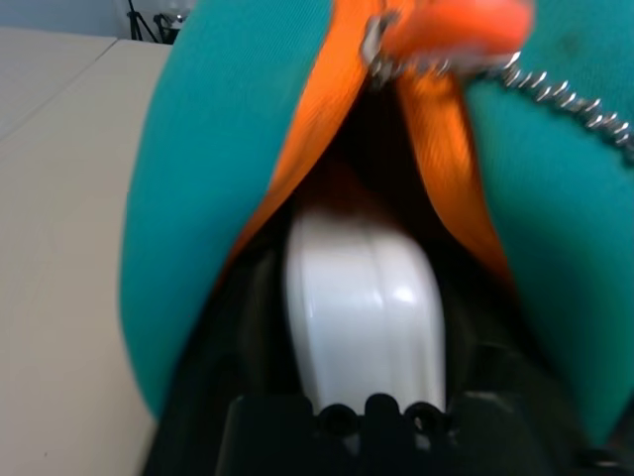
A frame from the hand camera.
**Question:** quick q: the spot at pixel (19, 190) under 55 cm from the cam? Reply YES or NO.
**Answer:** YES

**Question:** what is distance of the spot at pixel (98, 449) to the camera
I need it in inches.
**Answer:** 8.9 in

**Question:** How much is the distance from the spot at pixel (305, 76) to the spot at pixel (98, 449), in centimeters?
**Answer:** 24.8 cm

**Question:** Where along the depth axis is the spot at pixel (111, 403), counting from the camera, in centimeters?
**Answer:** 24.2 cm

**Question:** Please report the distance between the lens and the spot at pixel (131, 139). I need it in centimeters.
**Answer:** 42.3 cm

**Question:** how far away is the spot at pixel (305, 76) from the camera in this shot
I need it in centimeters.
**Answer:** 7.8 cm

